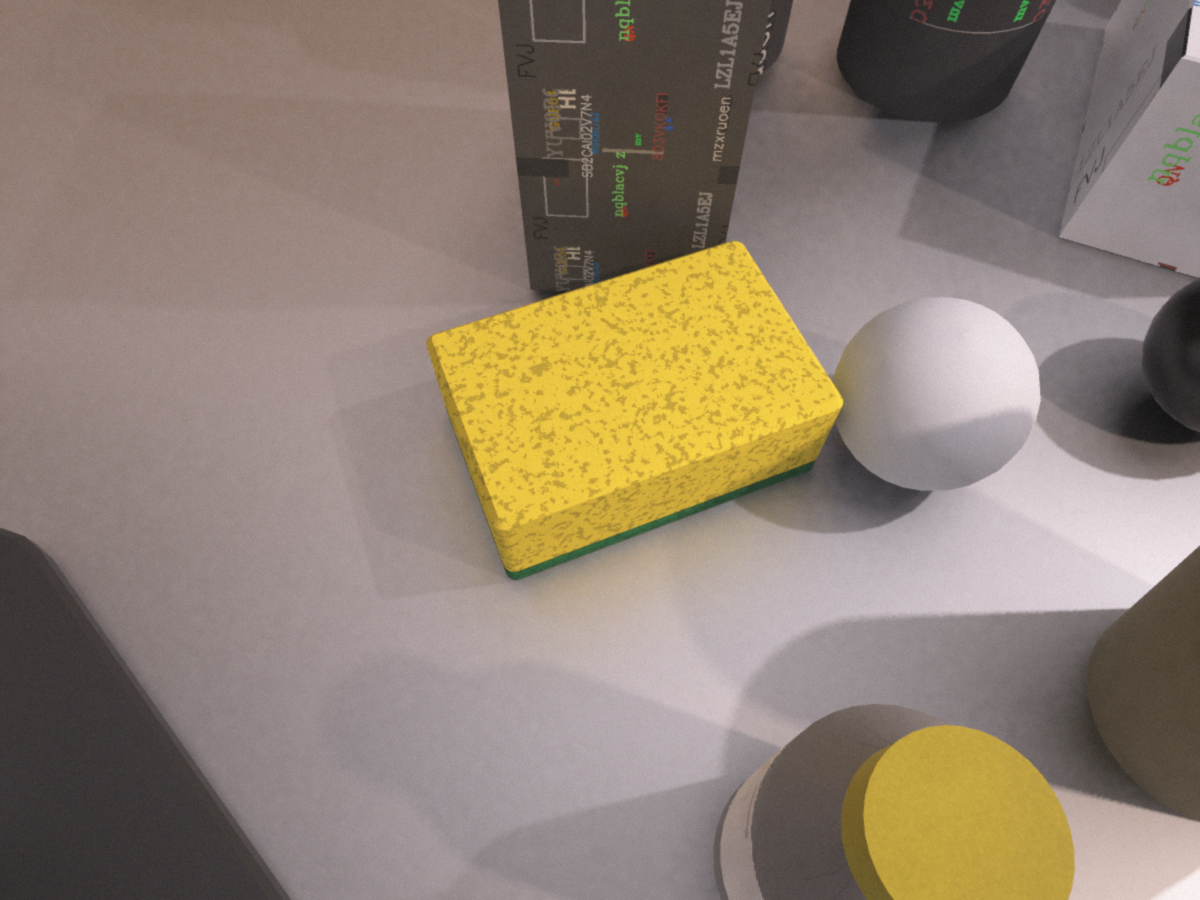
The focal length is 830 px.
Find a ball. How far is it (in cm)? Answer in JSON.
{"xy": [936, 393], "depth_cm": 21.7}
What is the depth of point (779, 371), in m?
0.233
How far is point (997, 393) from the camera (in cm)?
21.6
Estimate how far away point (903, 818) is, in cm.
12.1
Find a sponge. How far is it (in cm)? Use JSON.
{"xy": [631, 404], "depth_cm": 22.8}
